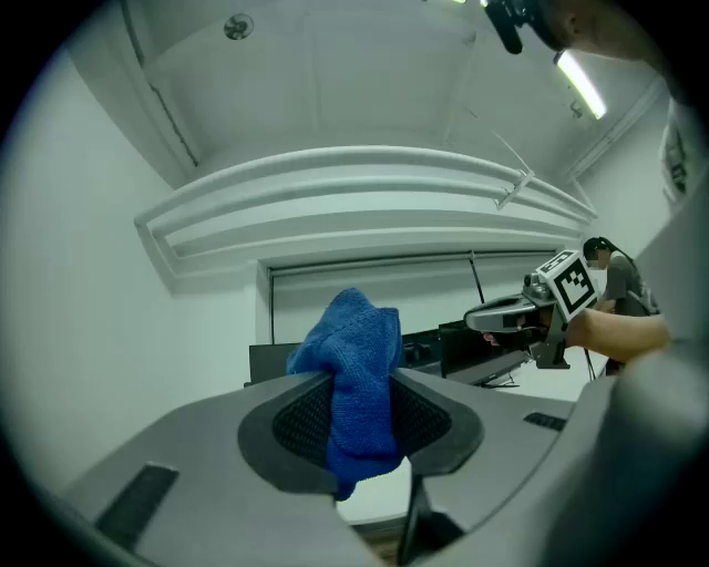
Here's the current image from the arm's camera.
Prompt: For the spot at pixel (x=400, y=240) and the cloth, which is farther from the camera? (Use "N/A" if it's out of view.)
Response: spot at pixel (x=400, y=240)

Prompt: Depth reading at the spot at pixel (x=370, y=275), in m? Just the number.
Response: 1.306

